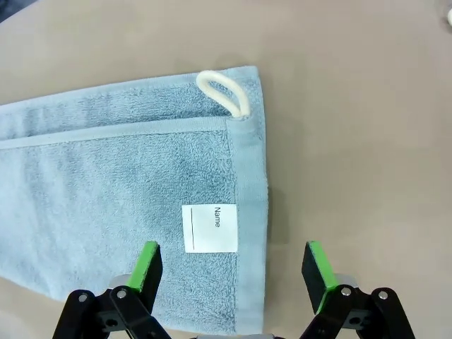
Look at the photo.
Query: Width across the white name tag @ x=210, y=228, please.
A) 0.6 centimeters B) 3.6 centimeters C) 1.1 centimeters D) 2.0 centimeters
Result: B) 3.6 centimeters
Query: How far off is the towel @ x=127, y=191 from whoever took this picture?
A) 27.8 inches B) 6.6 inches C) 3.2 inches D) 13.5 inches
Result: B) 6.6 inches
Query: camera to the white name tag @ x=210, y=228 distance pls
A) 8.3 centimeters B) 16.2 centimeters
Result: B) 16.2 centimeters
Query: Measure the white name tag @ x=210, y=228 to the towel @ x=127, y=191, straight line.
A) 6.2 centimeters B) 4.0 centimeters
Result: A) 6.2 centimeters
